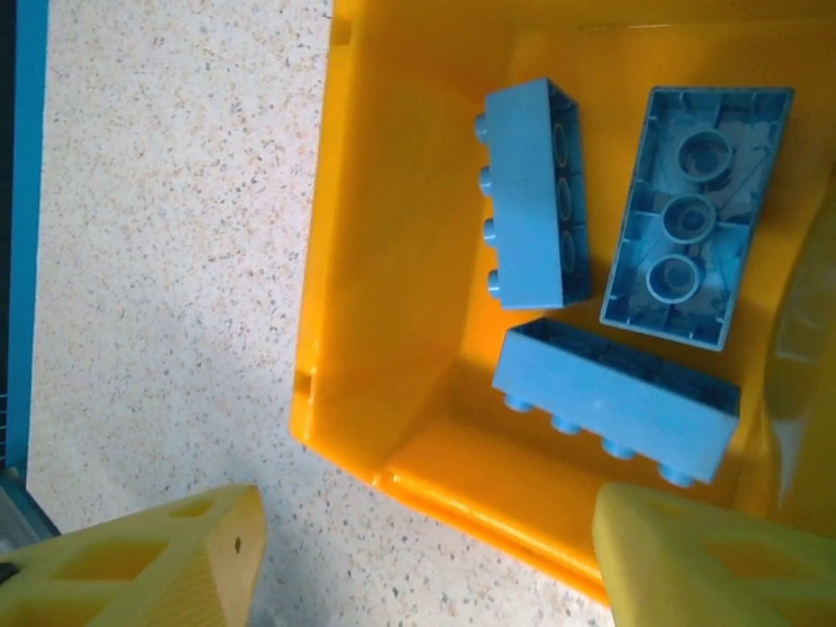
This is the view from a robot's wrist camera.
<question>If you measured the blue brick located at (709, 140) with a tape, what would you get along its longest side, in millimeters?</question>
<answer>63</answer>
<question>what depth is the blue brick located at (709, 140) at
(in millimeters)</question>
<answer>131</answer>
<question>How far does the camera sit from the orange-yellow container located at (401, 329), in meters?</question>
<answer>0.166</answer>
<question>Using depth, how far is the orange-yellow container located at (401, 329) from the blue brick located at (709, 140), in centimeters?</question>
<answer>10.1</answer>
